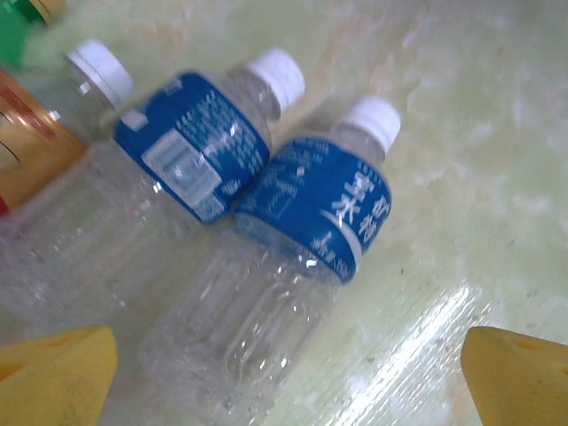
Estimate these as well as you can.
farther from camera: the point at (114, 59) than the point at (479, 253)?
(A) Yes
(B) No
Answer: (B) No
Work out how far the point at (95, 111) is from the camera's viewpoint.
(A) 17.5 centimeters
(B) 7.4 centimeters
(C) 26.9 centimeters
(D) 11.4 centimeters
Answer: (A) 17.5 centimeters
What's the range from the camera to the point at (271, 190)?
(A) 8.2 centimeters
(B) 26.5 centimeters
(C) 14.7 centimeters
Answer: (C) 14.7 centimeters
